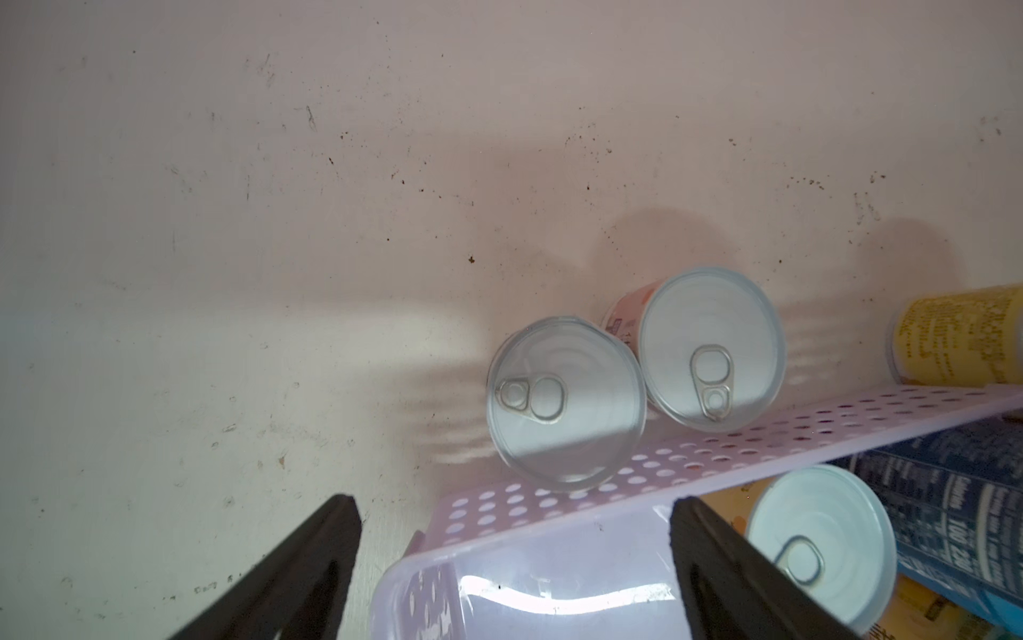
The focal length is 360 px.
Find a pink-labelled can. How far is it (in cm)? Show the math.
Position in the image: (698, 325)
Edge pixels: (665, 279), (753, 420)
Size in the image = √((753 - 665)² + (420 - 279)²) = 166 px
Physical size ≈ 7.6 cm
Depth = focal length · physical size / size in the image = 360 · 7.6 / 166 = 16.5 cm
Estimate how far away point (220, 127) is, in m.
0.224
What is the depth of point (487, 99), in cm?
23.9
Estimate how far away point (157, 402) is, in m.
0.206
